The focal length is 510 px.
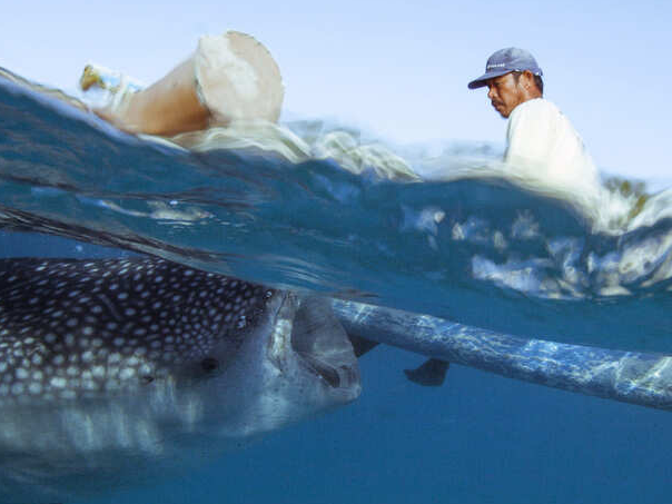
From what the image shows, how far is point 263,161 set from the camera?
14.2ft

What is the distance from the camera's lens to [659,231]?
4.87 meters

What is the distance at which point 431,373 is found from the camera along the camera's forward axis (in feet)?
23.8

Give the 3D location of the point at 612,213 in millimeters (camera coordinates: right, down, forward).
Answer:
(2447, -344, 4624)

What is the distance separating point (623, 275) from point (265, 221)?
426 centimetres

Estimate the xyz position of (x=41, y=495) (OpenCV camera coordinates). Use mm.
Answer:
(-2373, 1964, 4046)

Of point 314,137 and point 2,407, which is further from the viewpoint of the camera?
point 314,137

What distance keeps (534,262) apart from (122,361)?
4787 millimetres

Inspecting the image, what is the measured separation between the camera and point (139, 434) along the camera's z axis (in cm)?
357

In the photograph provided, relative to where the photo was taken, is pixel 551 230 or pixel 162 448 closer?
pixel 162 448

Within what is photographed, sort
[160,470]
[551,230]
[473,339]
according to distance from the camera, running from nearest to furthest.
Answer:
[160,470], [551,230], [473,339]

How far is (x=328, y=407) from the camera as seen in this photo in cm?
379

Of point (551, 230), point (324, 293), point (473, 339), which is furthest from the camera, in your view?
point (324, 293)

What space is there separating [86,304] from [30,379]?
2.05 ft

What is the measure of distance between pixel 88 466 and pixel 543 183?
4200 mm

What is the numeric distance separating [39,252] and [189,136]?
12633 millimetres

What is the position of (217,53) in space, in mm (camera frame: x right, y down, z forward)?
(-689, -1149, 2984)

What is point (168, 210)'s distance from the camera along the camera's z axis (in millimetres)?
5700

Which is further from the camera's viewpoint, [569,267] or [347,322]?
[347,322]

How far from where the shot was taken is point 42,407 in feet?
10.9

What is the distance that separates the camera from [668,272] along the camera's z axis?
5891 millimetres

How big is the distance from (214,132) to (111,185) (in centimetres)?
206

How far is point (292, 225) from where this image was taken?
589cm
